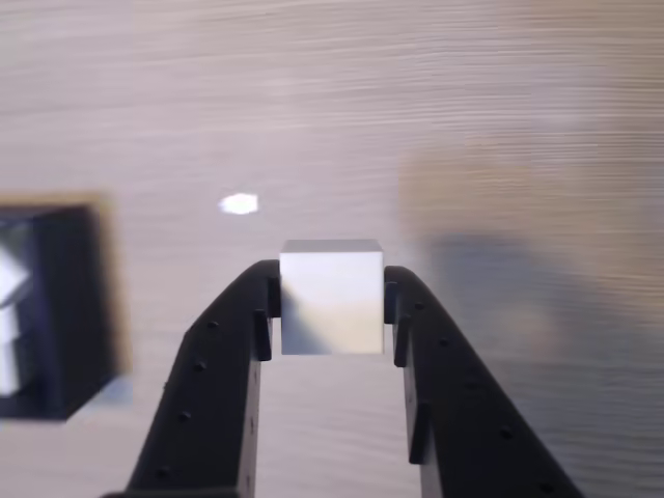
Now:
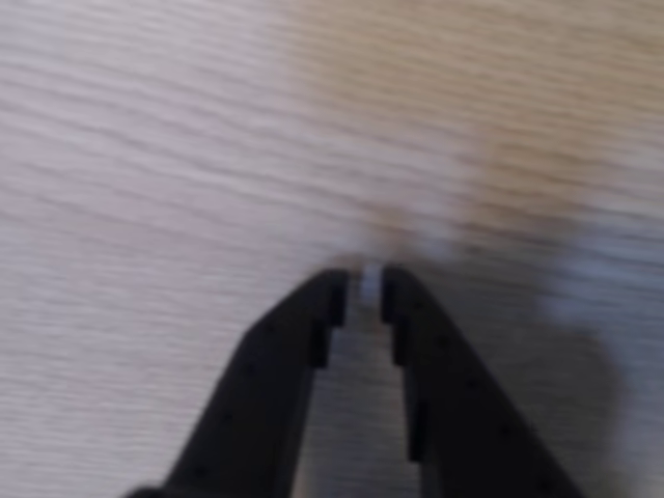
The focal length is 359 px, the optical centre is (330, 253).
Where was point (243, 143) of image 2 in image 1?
[371, 440]
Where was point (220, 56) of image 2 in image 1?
[355, 402]
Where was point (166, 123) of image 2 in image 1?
[333, 436]
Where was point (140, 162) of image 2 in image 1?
[322, 456]
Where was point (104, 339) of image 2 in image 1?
out of view
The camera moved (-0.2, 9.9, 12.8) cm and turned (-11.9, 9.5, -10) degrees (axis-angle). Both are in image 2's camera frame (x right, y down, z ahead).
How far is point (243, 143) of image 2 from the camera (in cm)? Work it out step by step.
Same point in image 1: (371, 440)
Lens distortion: small
With the camera's turn undone = (371, 440) rotated by (11.9, -9.5, 10) degrees = (286, 353)
Parallax in y = 353 - 143 = 210 px
Pixels from centre = 353 - 253 = 100 px
Depth = (focal length * move down - pixels from centre * move ahead) / parallax = (359 * 9.9 - 100 * 12.8) / 210 = (3554.1 - 1280) / 210 = 2274.1 / 210 = 10.8 cm
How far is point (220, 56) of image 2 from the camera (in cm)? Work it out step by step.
Same point in image 1: (355, 402)
Lens distortion: small
With the camera's turn undone = (355, 402) rotated by (11.9, -9.5, 10) degrees = (277, 318)
Parallax in y = 318 - 56 = 262 px
Pixels from centre = 318 - 253 = 65 px
Depth = (focal length * move down - pixels from centre * move ahead) / parallax = (359 * 9.9 - 65 * 12.8) / 262 = (3554.1 - 832) / 262 = 2722.1 / 262 = 10.4 cm
